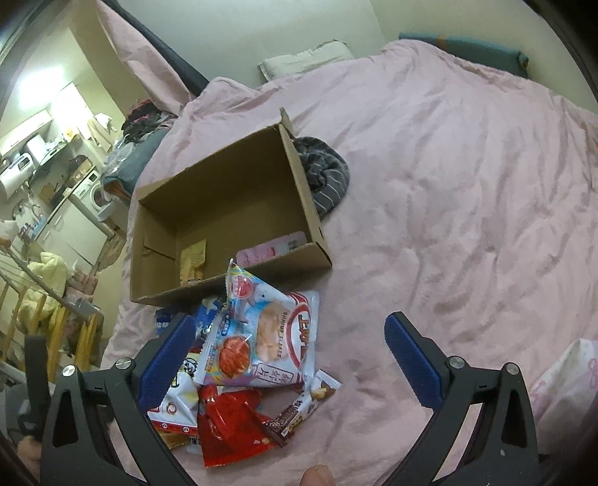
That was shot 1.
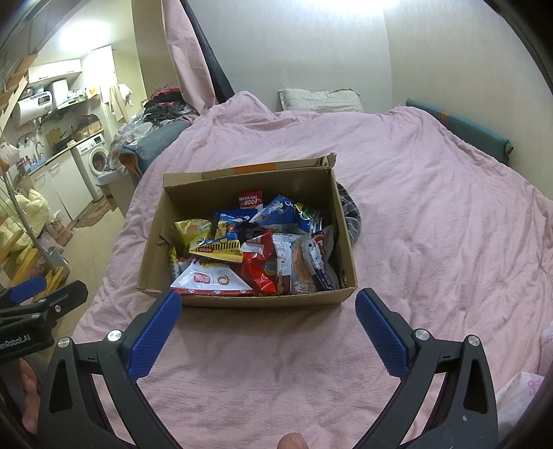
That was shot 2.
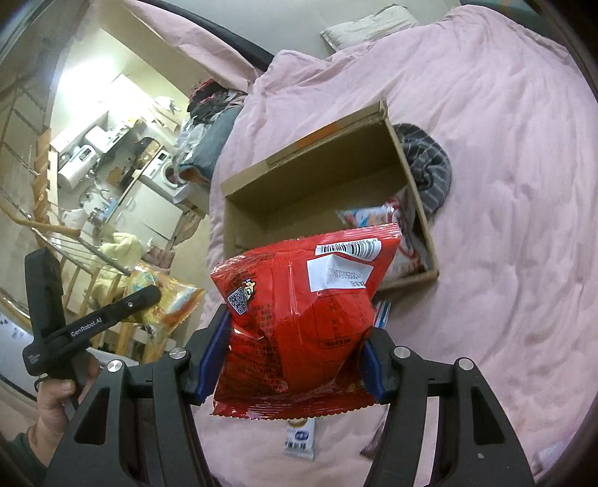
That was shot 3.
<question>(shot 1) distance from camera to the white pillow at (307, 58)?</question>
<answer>1133 mm</answer>
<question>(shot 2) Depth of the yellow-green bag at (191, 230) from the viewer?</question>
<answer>328 mm</answer>
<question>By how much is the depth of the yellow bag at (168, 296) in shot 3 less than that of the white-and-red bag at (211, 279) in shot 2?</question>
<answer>45 mm</answer>
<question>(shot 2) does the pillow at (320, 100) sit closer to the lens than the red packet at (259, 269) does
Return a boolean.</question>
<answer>false</answer>
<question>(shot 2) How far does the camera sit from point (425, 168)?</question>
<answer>528 mm</answer>
